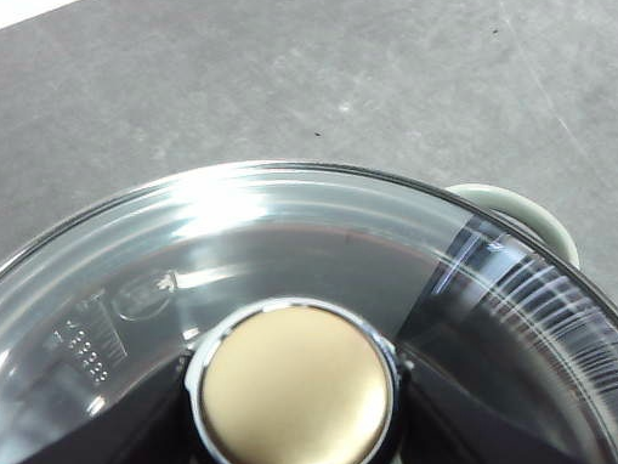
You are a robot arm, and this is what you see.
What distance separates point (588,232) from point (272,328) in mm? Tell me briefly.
It comes to 346 mm.
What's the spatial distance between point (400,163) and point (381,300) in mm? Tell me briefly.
Roughly 241 mm in a straight line.
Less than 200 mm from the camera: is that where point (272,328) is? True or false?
true
